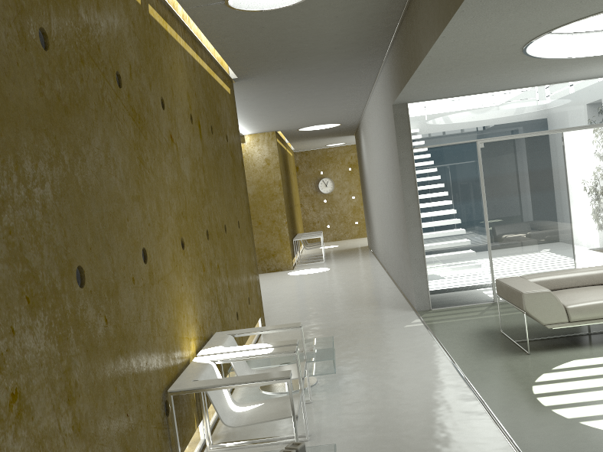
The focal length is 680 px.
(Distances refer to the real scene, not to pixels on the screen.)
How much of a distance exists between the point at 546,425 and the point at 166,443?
95.2 inches

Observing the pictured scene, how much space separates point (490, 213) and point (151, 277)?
19.1ft

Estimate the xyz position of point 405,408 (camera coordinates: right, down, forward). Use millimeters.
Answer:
(781, 1371, 5061)

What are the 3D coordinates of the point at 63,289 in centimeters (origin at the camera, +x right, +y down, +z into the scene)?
(-94, 25, 270)

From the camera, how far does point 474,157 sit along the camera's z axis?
344 inches

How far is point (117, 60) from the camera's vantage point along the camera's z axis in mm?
3865

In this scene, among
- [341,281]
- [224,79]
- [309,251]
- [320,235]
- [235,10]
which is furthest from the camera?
[309,251]

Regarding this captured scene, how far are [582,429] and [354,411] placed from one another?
165 cm

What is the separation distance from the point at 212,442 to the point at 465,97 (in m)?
5.75

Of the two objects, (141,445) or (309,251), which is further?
(309,251)

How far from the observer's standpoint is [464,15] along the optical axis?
4.44 meters

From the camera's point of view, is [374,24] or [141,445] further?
[374,24]

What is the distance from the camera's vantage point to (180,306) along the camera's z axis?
458 centimetres

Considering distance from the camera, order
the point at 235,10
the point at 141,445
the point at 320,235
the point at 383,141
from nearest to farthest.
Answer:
the point at 141,445 < the point at 235,10 < the point at 383,141 < the point at 320,235

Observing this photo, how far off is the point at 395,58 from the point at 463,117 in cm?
143

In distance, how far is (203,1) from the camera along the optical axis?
17.9ft

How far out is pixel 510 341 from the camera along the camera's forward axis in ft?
21.8

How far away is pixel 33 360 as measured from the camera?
235 cm

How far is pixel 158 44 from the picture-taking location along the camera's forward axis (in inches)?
195

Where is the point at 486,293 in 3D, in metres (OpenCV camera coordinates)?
(2.41, 0.88, 8.81)

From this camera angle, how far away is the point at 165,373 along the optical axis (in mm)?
3991

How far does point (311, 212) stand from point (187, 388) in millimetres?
20168
